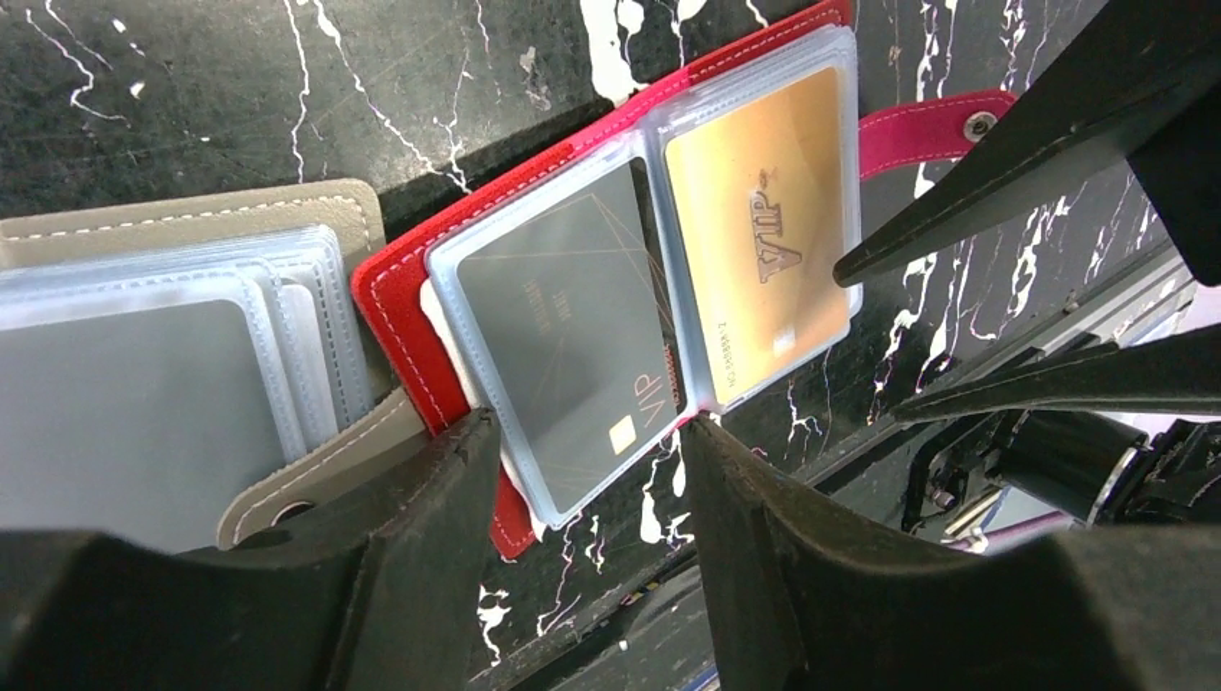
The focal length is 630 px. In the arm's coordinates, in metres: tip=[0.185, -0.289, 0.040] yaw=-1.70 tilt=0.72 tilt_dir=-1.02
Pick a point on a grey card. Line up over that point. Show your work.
Grey card: at (569, 324)
Going straight down, the gripper lands at: (562, 403)
Offset right in the picture ≈ 0.002 m
Offset up in the picture ≈ 0.021 m
Picture right, in the arm's axes = (cos(yaw), sin(yaw)) = (cos(-1.70), sin(-1.70)) = (-0.129, -0.992)
Picture up, in the arm's axes = (-sin(yaw), cos(yaw)) = (0.992, -0.129)
Move = offset right × picture right + offset up × picture up = 0.002 × (-0.129, -0.992) + 0.021 × (0.992, -0.129) = (0.021, -0.005) m
Goal = tip + move = (0.185, -0.289) + (0.021, -0.005) = (0.206, -0.294) m
Length of the move = √(0.021² + (-0.005)²) = 0.022 m
Lined up before moving (within 0.02 m)? 0.022 ≥ 0.02, so no
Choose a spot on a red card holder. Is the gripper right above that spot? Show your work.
Red card holder: at (392, 282)
Going straight down, the gripper lands at: (562, 403)
Offset right in the picture ≈ -0.039 m
Offset up in the picture ≈ 0.040 m
Picture right, in the arm's axes = (cos(yaw), sin(yaw)) = (cos(-1.70), sin(-1.70)) = (-0.129, -0.992)
Picture up, in the arm's axes = (-sin(yaw), cos(yaw)) = (0.992, -0.129)
Move = offset right × picture right + offset up × picture up = -0.039 × (-0.129, -0.992) + 0.040 × (0.992, -0.129) = (0.045, 0.034) m
Goal = tip + move = (0.185, -0.289) + (0.045, 0.034) = (0.230, -0.255) m
Length of the move = √(0.045² + 0.034²) = 0.056 m
Lined up (within 0.02 m)? 0.056 ≥ 0.02, so no
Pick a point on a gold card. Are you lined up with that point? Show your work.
Gold card: at (756, 232)
Going straight down, the gripper lands at: (562, 403)
Offset right in the picture ≈ 0.060 m
Offset up in the picture ≈ 0.037 m
Picture right, in the arm's axes = (cos(yaw), sin(yaw)) = (cos(-1.70), sin(-1.70)) = (-0.129, -0.992)
Picture up, in the arm's axes = (-sin(yaw), cos(yaw)) = (0.992, -0.129)
Move = offset right × picture right + offset up × picture up = 0.060 × (-0.129, -0.992) + 0.037 × (0.992, -0.129) = (0.029, -0.064) m
Goal = tip + move = (0.185, -0.289) + (0.029, -0.064) = (0.214, -0.353) m
Length of the move = √(0.029² + (-0.064)²) = 0.070 m
Lined up (within 0.02 m)? 0.070 ≥ 0.02, so no
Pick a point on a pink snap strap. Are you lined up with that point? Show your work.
Pink snap strap: at (927, 121)
Going straight down, the gripper lands at: (562, 403)
Offset right in the picture ≈ 0.138 m
Offset up in the picture ≈ 0.061 m
Picture right, in the arm's axes = (cos(yaw), sin(yaw)) = (cos(-1.70), sin(-1.70)) = (-0.129, -0.992)
Picture up, in the arm's axes = (-sin(yaw), cos(yaw)) = (0.992, -0.129)
Move = offset right × picture right + offset up × picture up = 0.138 × (-0.129, -0.992) + 0.061 × (0.992, -0.129) = (0.043, -0.145) m
Goal = tip + move = (0.185, -0.289) + (0.043, -0.145) = (0.228, -0.434) m
Length of the move = √(0.043² + (-0.145)²) = 0.151 m
Lined up (within 0.02 m)? 0.151 ≥ 0.02, so no
